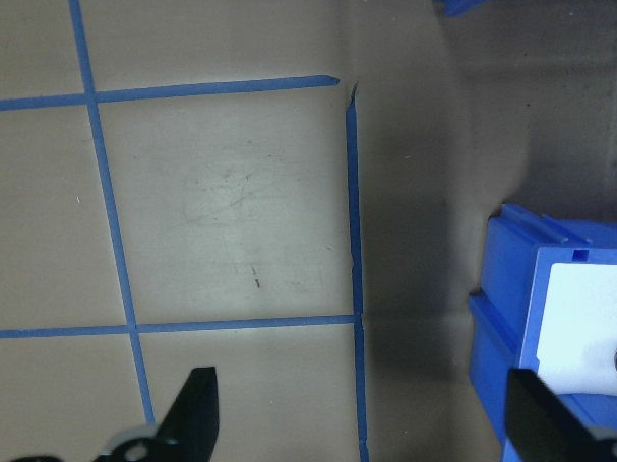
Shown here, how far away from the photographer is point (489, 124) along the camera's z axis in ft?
1.39

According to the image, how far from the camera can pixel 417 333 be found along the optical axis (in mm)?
487

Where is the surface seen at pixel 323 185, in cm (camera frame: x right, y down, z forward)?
(1.5, -4.4, 44.9)

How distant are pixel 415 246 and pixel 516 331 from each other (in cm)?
12.6

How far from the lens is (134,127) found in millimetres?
443

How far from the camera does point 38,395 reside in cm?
53.4

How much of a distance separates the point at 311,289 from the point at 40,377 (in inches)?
12.67

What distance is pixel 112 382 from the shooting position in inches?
20.62

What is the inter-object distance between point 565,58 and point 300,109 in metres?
0.24

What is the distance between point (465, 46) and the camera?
1.338 feet

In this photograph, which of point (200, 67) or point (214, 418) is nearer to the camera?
point (214, 418)

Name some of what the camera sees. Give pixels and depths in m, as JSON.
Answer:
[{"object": "battery box", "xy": [554, 327], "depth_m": 0.448}]

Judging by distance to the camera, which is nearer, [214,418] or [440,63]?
[214,418]

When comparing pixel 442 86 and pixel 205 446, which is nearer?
pixel 205 446

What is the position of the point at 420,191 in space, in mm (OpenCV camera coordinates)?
(106, -38, 446)

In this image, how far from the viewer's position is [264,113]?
43.3 cm

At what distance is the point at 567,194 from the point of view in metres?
0.44

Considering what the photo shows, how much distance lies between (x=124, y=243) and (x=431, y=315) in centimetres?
32.0
